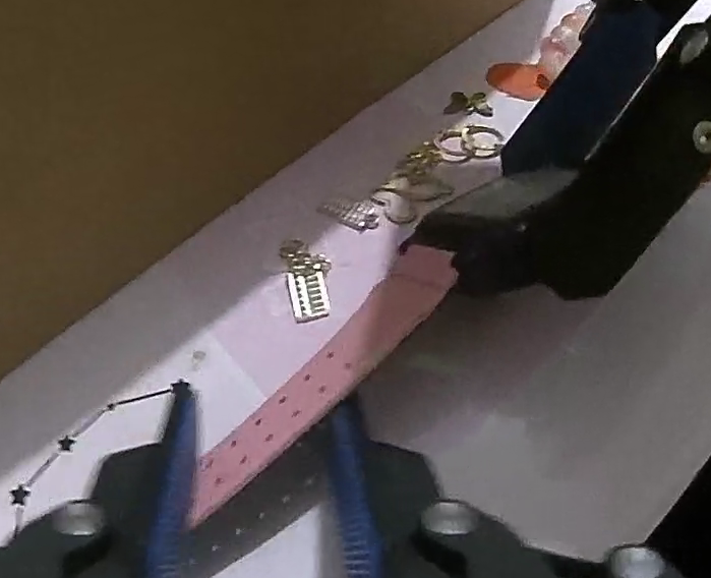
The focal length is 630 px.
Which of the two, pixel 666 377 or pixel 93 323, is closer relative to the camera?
pixel 666 377

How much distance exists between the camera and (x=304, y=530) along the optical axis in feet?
0.392

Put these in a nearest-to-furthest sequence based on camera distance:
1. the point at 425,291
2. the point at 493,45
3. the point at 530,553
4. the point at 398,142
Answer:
the point at 530,553
the point at 425,291
the point at 398,142
the point at 493,45

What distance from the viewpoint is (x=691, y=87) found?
0.070m

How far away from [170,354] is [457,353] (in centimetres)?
6.9

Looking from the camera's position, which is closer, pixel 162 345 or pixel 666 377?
pixel 666 377

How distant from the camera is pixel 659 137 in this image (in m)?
0.077

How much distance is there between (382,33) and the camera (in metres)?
0.178

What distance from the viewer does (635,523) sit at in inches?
4.42

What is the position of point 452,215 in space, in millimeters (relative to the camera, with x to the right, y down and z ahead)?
(19, -14, 123)

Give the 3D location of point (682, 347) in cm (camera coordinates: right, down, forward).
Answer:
(7.8, 1.5, 13.4)

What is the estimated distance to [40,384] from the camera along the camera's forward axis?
0.146 m

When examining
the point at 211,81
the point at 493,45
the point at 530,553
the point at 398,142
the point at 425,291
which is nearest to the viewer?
the point at 530,553

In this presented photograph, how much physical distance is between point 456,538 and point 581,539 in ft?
0.163

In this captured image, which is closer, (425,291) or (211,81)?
(425,291)

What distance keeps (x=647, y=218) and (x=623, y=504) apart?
0.207ft

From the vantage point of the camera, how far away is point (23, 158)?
11.8cm

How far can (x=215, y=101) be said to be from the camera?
148 millimetres

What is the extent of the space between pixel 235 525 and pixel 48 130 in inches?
3.65

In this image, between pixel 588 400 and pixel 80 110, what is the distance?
0.127 metres

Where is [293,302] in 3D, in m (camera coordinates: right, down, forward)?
(-0.015, 0.003, 0.154)

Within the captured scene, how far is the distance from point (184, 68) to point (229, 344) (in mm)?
67

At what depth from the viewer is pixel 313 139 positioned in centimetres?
18.4
